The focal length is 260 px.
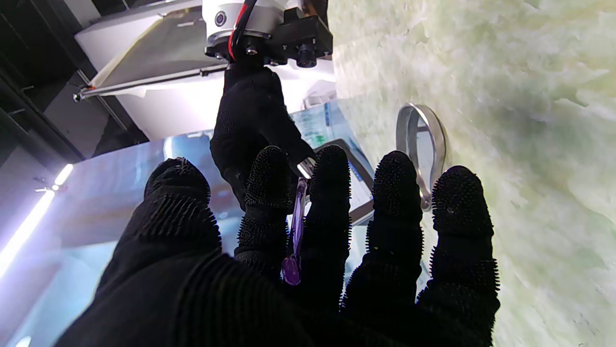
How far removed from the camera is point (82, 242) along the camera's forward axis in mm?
961

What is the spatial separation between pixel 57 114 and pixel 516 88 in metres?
3.39

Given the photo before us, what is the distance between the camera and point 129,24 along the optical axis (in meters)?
2.89

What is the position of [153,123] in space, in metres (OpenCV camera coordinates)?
(-1.691, -0.545, 2.916)

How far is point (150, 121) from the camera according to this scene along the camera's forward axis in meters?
2.90

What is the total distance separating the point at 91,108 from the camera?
9.165 ft

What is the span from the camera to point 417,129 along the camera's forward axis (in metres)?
0.43

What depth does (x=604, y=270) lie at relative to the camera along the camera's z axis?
0.659 feet

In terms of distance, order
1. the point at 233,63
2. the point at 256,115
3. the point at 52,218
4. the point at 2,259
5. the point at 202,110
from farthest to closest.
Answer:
the point at 202,110, the point at 52,218, the point at 2,259, the point at 233,63, the point at 256,115

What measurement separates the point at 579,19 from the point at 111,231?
1.24 m

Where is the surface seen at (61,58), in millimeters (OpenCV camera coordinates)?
(-2684, -1253, 2847)

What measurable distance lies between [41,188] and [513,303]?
76.01 inches

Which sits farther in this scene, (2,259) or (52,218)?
(52,218)

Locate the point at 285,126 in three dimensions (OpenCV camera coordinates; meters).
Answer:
(-0.014, -0.032, 0.183)

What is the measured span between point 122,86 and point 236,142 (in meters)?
2.28

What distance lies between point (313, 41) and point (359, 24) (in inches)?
17.12

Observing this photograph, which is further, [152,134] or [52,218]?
[152,134]

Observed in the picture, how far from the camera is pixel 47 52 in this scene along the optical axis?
278.4 centimetres

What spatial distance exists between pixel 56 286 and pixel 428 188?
3.725ft

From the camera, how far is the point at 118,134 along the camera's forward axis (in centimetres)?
300.4

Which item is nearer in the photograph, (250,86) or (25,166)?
(250,86)

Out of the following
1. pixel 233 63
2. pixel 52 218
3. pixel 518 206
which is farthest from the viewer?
pixel 52 218

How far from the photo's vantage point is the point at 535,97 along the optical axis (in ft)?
0.73
